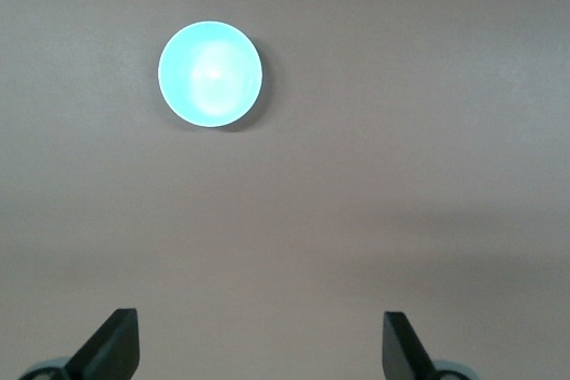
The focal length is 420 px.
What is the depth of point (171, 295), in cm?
54.7
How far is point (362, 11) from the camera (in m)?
0.510
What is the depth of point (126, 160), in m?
0.531
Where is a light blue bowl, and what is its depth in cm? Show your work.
Position in the image: (209, 68)
Edge pixels: (210, 22), (210, 126)
Apparent span = 126 - 22 = 104 px
Physical span ≈ 12.1 cm
Distance from the camera = focal length * physical span / apparent span = 420 * 12.1 / 104 = 48.9 cm
